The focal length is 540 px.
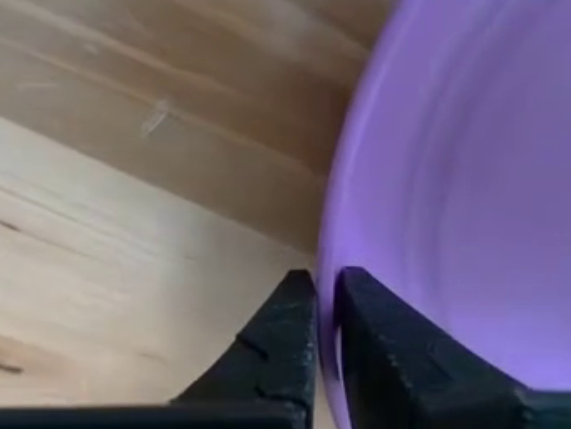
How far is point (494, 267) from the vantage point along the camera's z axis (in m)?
0.129

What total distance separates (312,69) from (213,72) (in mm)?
20

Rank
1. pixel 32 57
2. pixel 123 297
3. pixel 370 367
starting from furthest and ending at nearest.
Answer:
pixel 123 297 > pixel 32 57 > pixel 370 367

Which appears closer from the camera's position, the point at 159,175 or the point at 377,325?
the point at 377,325

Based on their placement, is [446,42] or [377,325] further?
[446,42]

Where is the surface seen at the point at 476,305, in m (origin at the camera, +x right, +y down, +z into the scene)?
(0.046, 0.022, 0.131)

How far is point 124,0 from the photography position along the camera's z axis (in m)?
0.096

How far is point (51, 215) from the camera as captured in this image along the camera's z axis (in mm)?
108

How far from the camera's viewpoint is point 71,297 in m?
0.115

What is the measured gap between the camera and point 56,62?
0.098 meters

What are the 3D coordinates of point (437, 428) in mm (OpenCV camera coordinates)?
(15, 22, 56)

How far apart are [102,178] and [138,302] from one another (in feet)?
0.095

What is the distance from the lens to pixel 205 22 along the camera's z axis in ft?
0.329

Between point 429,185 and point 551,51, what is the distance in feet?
0.123

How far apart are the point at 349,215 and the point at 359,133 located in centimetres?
1.6

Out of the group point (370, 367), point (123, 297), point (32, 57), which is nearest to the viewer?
point (370, 367)

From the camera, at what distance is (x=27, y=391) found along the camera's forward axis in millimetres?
121

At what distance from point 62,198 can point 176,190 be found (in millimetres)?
22

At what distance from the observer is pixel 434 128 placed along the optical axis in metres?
0.114

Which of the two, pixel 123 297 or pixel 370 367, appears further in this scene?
pixel 123 297

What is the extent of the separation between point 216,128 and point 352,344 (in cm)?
5.0

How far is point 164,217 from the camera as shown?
112 millimetres

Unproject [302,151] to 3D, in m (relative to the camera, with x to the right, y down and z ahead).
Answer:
(0.003, -0.013, 0.113)
